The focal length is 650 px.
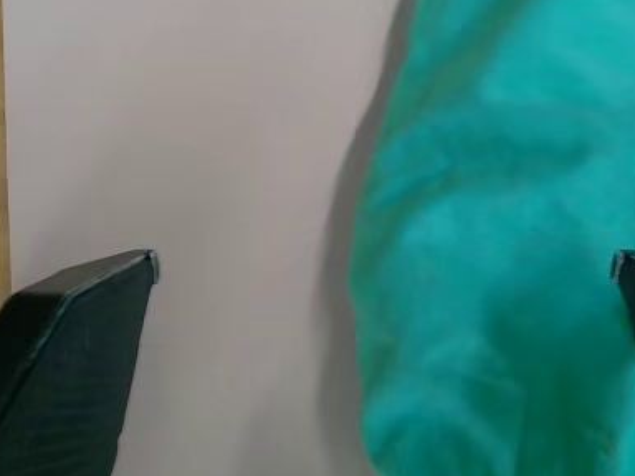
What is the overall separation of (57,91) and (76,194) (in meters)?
0.027

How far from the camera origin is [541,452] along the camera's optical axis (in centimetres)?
11.1

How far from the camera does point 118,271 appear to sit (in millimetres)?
91

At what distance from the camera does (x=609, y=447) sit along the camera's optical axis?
0.107 m

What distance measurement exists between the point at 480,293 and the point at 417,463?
0.033 m

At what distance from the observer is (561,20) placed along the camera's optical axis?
0.464ft

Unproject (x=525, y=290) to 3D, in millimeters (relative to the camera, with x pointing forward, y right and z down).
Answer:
(120, 39, 10)

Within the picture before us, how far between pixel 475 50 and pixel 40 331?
0.110m

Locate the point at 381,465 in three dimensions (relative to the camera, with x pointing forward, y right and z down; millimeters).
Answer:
(118, 11, 40)

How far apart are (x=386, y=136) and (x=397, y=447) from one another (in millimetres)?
66

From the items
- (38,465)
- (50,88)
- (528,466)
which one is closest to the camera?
(38,465)

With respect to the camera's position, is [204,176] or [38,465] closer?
[38,465]

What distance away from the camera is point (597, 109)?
13.5 cm

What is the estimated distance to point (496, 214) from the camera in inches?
4.93

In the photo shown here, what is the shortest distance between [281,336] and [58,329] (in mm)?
63

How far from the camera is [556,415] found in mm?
112

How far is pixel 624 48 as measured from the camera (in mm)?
143

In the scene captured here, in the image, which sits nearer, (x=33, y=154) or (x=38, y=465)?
(x=38, y=465)

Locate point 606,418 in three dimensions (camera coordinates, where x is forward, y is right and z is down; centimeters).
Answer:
(10.9, 4.9, 3.1)

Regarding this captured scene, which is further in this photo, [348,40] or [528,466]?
[348,40]

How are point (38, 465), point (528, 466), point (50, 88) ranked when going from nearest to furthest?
point (38, 465)
point (528, 466)
point (50, 88)

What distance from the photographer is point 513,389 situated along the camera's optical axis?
4.55 inches

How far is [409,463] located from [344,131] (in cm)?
7.4
